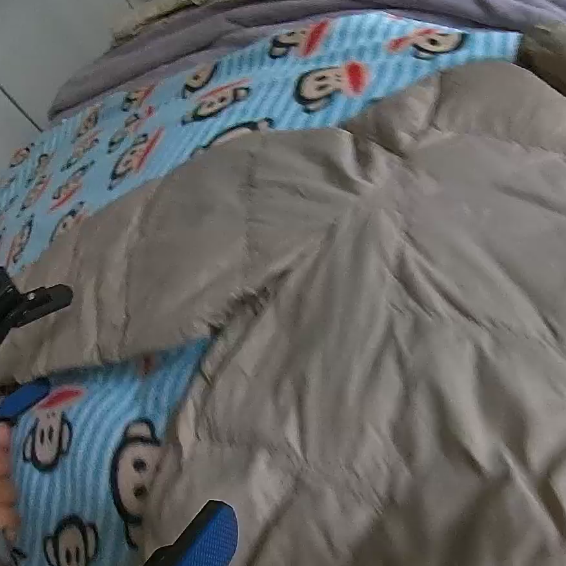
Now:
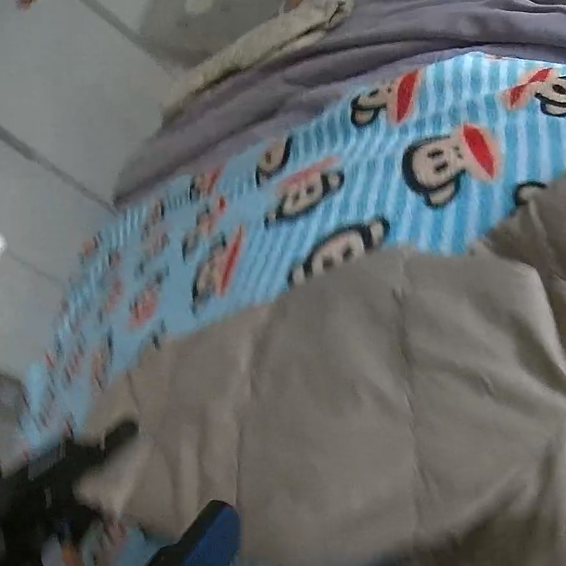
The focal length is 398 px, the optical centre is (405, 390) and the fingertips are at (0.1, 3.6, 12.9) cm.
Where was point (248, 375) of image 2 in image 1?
[138, 224]
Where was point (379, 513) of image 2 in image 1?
[217, 281]
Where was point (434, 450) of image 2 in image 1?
[258, 232]
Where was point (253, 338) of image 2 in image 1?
[145, 200]
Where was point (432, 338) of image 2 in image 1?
[270, 172]
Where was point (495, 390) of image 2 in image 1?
[305, 193]
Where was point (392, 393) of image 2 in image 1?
[237, 204]
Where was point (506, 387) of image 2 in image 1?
[312, 191]
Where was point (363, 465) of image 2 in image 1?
[211, 251]
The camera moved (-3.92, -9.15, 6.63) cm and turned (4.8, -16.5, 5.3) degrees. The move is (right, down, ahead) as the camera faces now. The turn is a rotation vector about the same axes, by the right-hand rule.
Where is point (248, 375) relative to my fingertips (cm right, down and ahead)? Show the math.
Match in image 1: (138, 224)
Lens distortion: too large to triangulate
Depth ≈ 23.1 cm
Right of the camera ≈ -9.6 cm
Down from the camera ≈ -0.9 cm
Offset = (right, down, depth) - fingertips = (-9.6, -0.9, 23.1) - (0.1, 3.6, 12.9) = (-9.7, -4.5, 10.2) cm
If I closed now, would that point be between the fingertips? no
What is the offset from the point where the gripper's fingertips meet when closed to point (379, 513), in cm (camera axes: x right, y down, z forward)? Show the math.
Match in image 1: (217, 281)
Lens distortion: too large to triangulate
Depth ≈ 16.2 cm
Right of the camera ≈ -1.1 cm
Down from the camera ≈ 5.2 cm
Offset = (right, down, depth) - fingertips = (-1.1, 5.2, 16.2) - (0.1, 3.6, 12.9) = (-1.2, 1.6, 3.3) cm
If I closed now, would that point be between the fingertips? no
